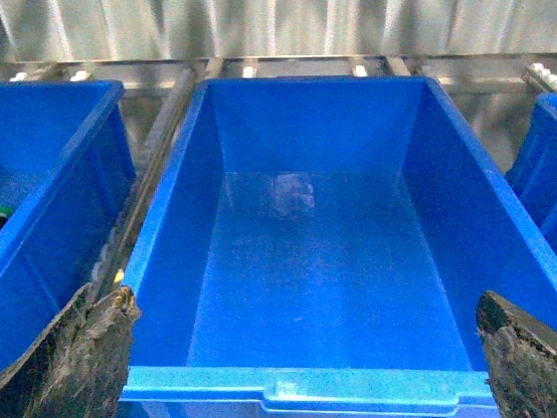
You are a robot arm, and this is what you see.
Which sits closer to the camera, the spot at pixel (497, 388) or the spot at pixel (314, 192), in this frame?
The spot at pixel (497, 388).

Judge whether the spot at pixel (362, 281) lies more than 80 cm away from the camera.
No.

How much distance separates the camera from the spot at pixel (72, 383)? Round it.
7 cm.

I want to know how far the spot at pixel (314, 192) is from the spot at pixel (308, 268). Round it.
17 cm.

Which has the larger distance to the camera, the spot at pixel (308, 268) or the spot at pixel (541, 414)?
The spot at pixel (308, 268).

